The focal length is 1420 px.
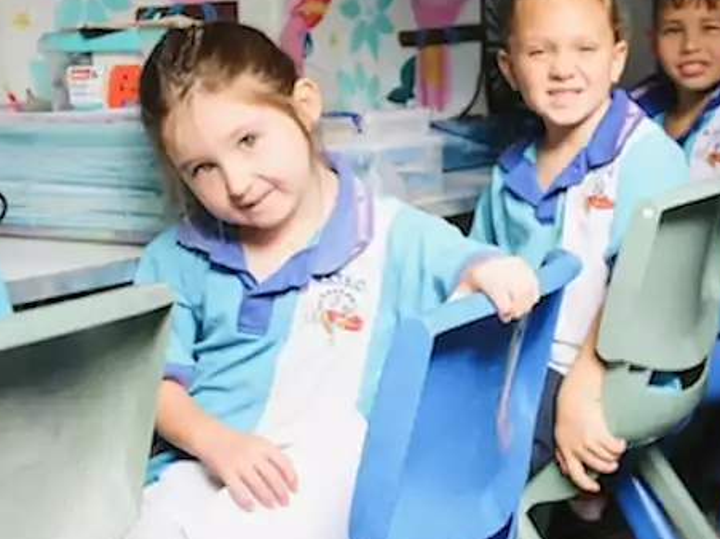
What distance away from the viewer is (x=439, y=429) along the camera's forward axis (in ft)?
4.08

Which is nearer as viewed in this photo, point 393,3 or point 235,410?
point 235,410

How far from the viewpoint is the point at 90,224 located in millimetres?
1828

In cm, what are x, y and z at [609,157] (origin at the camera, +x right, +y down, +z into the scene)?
(37, -17, 209)

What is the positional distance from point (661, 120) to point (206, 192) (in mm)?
1366

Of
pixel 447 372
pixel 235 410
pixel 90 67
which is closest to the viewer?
pixel 447 372

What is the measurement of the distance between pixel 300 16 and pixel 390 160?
60cm

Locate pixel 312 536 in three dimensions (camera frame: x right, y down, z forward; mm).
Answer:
(-44, 260, 1421)

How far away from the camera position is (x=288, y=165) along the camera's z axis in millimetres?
1605

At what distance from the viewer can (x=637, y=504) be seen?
6.54 feet

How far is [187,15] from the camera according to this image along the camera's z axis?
224cm

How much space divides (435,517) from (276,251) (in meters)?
0.50

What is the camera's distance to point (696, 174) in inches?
101

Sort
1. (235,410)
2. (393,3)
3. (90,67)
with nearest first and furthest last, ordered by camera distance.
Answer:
(235,410), (90,67), (393,3)

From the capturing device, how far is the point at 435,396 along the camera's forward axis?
122cm

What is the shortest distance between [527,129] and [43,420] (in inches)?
61.1

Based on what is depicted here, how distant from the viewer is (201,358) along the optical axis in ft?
5.42

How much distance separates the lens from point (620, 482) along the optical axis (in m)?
1.99

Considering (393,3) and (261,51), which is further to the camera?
(393,3)

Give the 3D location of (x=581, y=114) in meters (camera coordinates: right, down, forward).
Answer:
(0.33, -0.23, 2.10)

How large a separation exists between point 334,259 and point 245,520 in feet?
1.07

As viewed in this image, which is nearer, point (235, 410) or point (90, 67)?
point (235, 410)

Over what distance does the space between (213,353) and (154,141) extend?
0.27m
